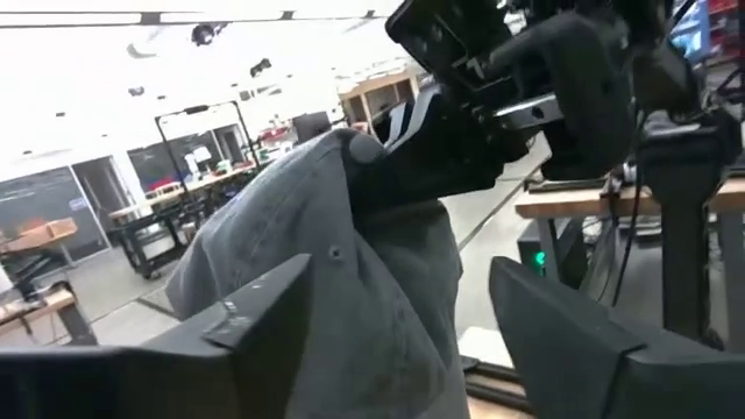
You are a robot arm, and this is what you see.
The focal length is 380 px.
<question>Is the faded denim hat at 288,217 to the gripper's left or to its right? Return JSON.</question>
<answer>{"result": "left"}</answer>
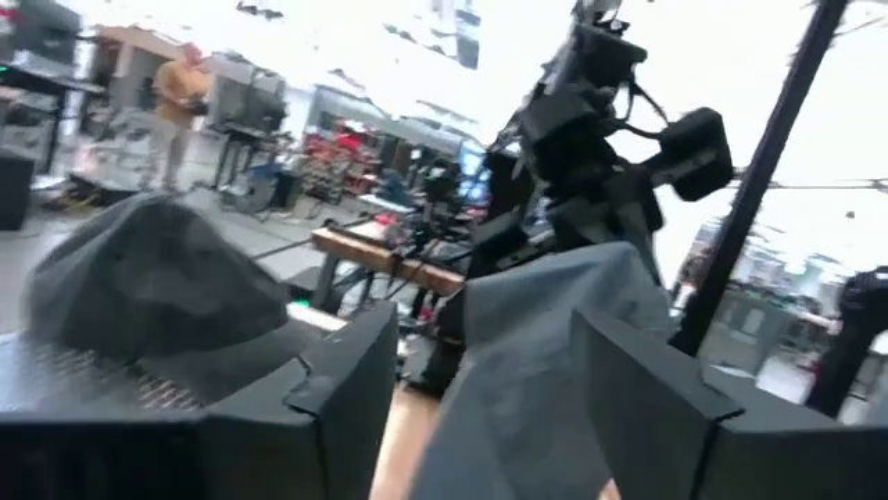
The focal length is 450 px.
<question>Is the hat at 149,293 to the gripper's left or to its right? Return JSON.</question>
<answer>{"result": "left"}</answer>
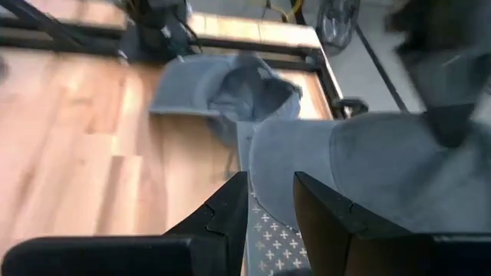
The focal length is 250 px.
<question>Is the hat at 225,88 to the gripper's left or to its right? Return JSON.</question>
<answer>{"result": "left"}</answer>
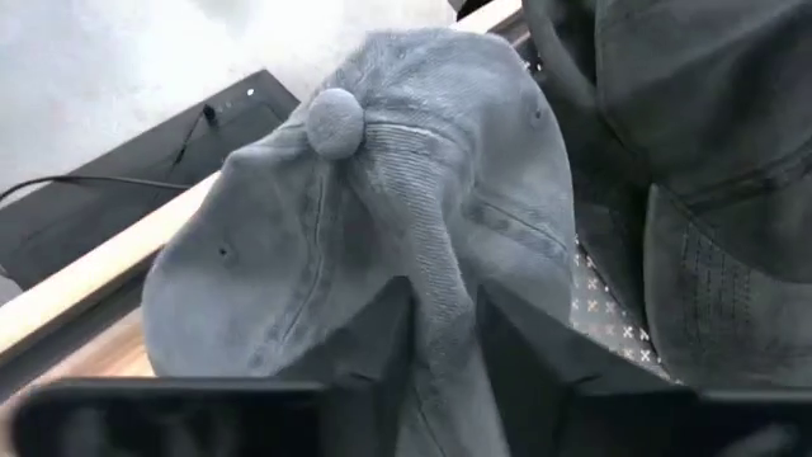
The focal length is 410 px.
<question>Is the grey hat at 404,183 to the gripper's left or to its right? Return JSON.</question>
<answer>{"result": "left"}</answer>
